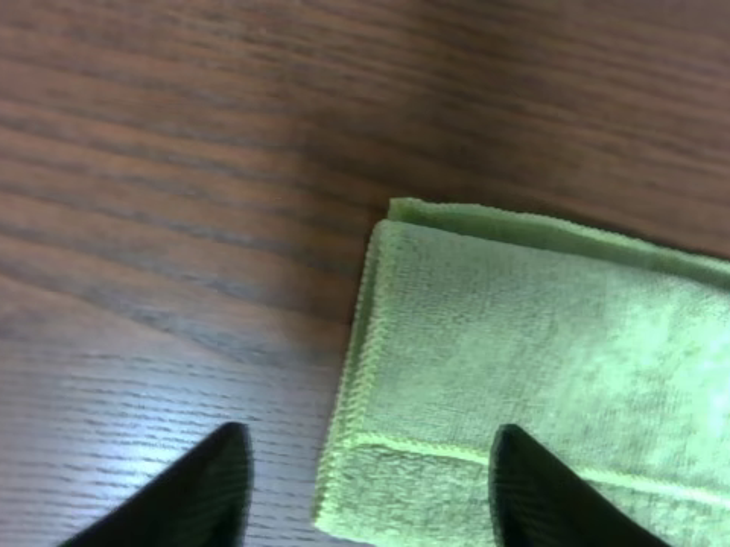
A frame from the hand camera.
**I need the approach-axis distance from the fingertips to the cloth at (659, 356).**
about 81 mm

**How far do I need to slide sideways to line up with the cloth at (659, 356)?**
right 110 mm

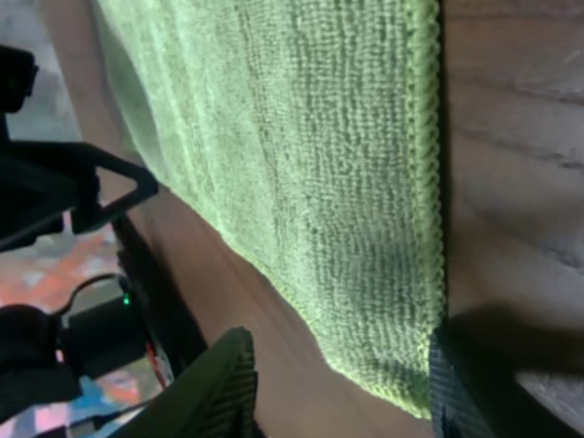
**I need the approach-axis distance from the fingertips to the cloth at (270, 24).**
about 40 mm

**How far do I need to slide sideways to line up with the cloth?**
left 15 mm

